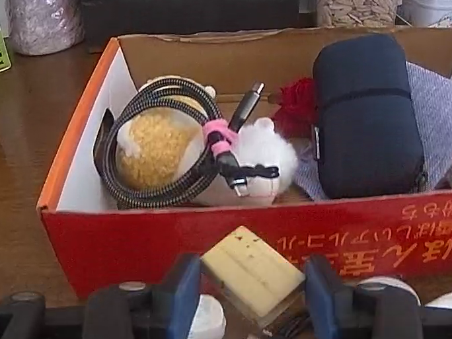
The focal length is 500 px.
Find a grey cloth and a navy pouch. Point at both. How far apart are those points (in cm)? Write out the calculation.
Grey cloth: at (449, 110), depth ≈ 32.8 cm
Navy pouch: at (369, 145), depth ≈ 31.3 cm
Difference in the image plane ≈ 6.8 cm
Depth difference = 32.8 − 31.3 = 1.5 cm
Straight-line distance = √(difference in the image plane² + depth difference²) = √(6.8² + 1.5²) = 7.0 cm
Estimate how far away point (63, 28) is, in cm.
56.5
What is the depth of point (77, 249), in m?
0.239
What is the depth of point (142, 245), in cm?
23.8
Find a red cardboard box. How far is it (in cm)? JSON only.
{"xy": [446, 228], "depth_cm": 24.9}
